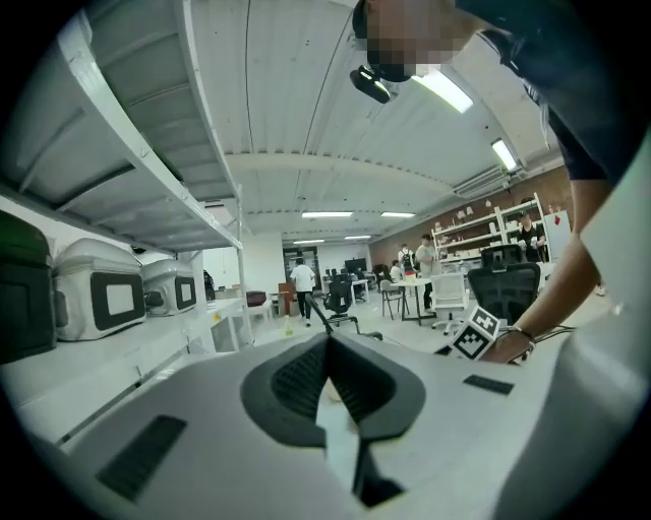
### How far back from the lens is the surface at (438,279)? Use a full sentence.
Looking through the camera, the surface at (438,279) is about 6.0 ft away.

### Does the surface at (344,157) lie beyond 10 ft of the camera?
no

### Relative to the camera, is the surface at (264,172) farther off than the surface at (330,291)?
no

